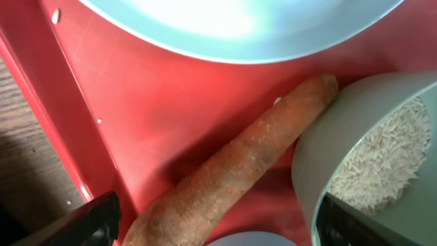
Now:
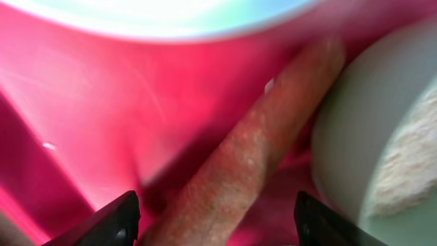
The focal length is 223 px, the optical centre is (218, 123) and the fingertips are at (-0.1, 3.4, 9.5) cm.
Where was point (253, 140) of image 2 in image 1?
[258, 142]
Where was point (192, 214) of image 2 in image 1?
[203, 189]
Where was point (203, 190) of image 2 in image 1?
[213, 173]
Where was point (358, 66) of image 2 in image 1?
[346, 93]
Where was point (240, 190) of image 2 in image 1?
[242, 178]
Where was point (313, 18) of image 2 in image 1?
[316, 58]
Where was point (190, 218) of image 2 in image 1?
[200, 192]
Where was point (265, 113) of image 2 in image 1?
[270, 124]
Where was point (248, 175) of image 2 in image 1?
[250, 168]
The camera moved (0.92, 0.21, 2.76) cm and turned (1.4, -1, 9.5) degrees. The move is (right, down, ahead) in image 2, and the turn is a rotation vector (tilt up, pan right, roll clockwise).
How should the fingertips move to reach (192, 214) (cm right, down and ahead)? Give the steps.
In image 1: (203, 189)
Lens distortion: small
With the camera's turn undone = (203, 189) rotated by (-1.4, 1, -9.5) degrees = (218, 196)
Disparity in x = 218 - 192 = 26 px
Pixels from centre = 218 - 218 = 0 px
Depth = (focal length * move right - pixels from centre * move ahead) / disparity = (223 * 0.92 - 0 * 2.76) / 26 = (205.16 - 0) / 26 = 205.16 / 26 = 7.9 cm
Right of the camera = (x - centre x) * depth / focal length = (192 - 218) * 7.9 / 223 = -0.9 cm
Down from the camera = (y - centre y) * depth / focal length = (214 - 123) * 7.9 / 223 = 3.2 cm
Offset = (right, down, depth) - fingertips = (-0.9, 3.2, 7.9) - (-0.1, 3.4, 9.5) = (-0.8, -0.2, -1.6) cm
Would the fingertips close on that exact spot? yes
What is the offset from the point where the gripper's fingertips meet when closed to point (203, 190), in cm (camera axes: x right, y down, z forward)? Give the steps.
In image 1: (213, 173)
Lens distortion: small
With the camera's turn undone = (213, 173) rotated by (-1.4, 1, -9.5) degrees = (226, 179)
Disparity in x = 226 - 203 = 23 px
Pixels from centre = 226 - 218 = 8 px
Depth = (focal length * move right - pixels from centre * move ahead) / disparity = (223 * 0.92 - 8 * 2.76) / 23 = (205.16 - 22.08) / 23 = 183.08 / 23 = 8.0 cm
Right of the camera = (x - centre x) * depth / focal length = (203 - 218) * 8.0 / 223 = -0.5 cm
Down from the camera = (y - centre y) * depth / focal length = (190 - 123) * 8.0 / 223 = 2.4 cm
Offset = (right, down, depth) - fingertips = (-0.5, 2.4, 8.0) - (-0.1, 3.4, 9.5) = (-0.4, -1.0, -1.5) cm
Would the fingertips close on that exact spot? maybe
